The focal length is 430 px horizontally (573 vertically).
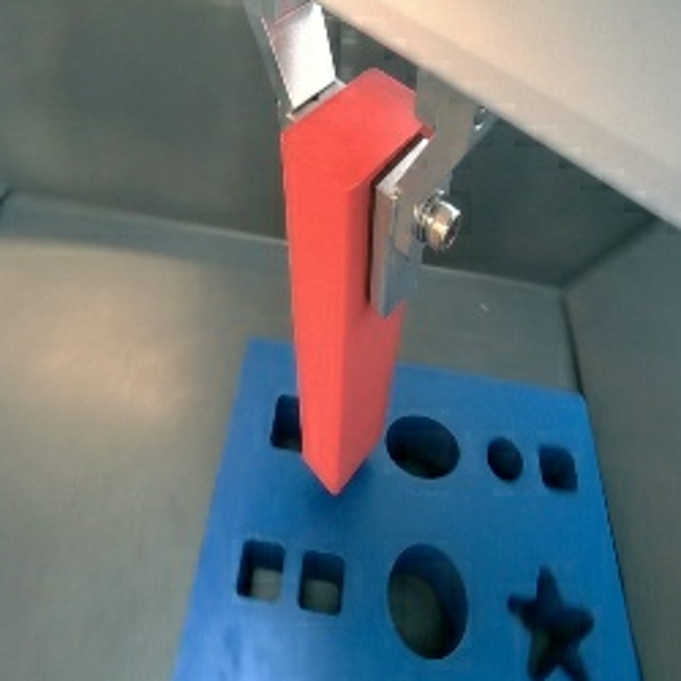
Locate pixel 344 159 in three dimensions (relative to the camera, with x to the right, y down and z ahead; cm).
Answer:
(0.1, -3.6, 11.3)

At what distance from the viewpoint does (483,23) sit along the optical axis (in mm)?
70

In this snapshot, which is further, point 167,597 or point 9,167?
point 9,167

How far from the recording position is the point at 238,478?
0.245m

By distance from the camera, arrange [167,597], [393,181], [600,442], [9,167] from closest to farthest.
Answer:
[393,181]
[167,597]
[600,442]
[9,167]

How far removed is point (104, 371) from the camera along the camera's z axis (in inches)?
12.84

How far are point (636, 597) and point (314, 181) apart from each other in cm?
29.6

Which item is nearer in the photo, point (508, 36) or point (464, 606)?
point (508, 36)

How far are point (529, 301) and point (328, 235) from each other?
1.057 ft

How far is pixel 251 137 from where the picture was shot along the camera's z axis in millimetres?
353

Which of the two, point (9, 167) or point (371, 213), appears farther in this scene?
point (9, 167)

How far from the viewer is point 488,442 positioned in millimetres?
268

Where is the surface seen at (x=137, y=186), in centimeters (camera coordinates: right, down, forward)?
(-18.7, -10.6, 38.6)

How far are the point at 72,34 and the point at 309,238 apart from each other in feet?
1.020

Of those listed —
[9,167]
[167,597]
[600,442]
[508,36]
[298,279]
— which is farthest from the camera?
[9,167]

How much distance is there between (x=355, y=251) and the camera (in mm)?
124

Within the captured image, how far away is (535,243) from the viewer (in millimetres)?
379

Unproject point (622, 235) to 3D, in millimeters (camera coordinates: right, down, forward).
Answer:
(240, -67, 363)

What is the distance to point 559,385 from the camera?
0.353 metres

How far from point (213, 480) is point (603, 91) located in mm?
283

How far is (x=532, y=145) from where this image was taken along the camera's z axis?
1.103ft

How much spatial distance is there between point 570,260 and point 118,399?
390 mm

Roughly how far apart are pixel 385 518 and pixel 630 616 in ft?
0.563
